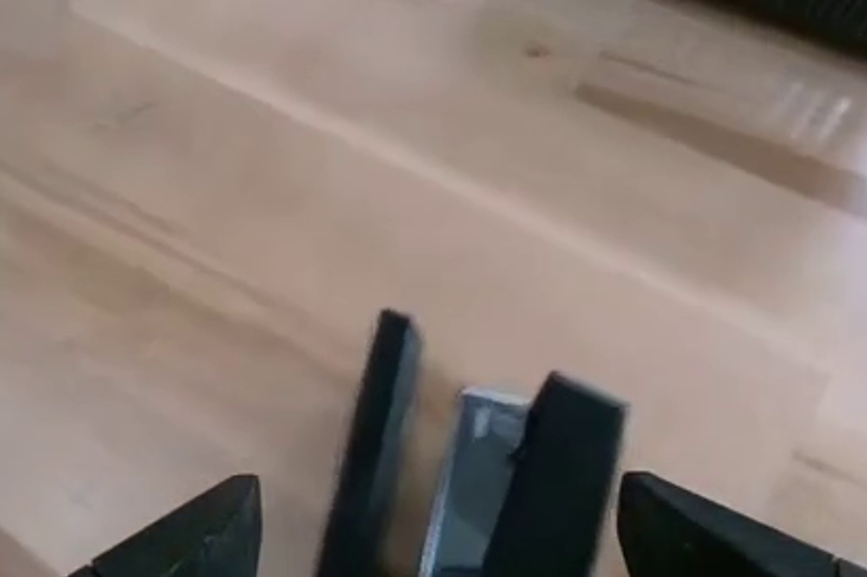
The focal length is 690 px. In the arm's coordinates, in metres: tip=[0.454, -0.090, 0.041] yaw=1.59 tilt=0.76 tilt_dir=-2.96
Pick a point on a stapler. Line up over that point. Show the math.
Stapler: at (441, 556)
Going straight down, the gripper lands at: (463, 532)
Error right in the image ≈ -0.004 m
Error up in the image ≈ -0.004 m
Image right, in the arm's axes = (cos(yaw), sin(yaw)) = (cos(1.59), sin(1.59)) = (-0.019, 1.000)
Image up, in the arm's axes = (-sin(yaw), cos(yaw)) = (-1.000, -0.019)
Move = error right * image right + error up * image up = -0.004 * (-0.019, 1.000) + (-0.004) * (-1.000, -0.019) = (0.004, -0.004) m
Target = tip + move = (0.454, -0.090) + (0.004, -0.004) = (0.458, -0.094) m
Distance to move = sqrt(0.004^2 + (-0.004)^2) = 0.006 m
Lined up before the move (within 0.02 m)? 0.006 < 0.02, so yes
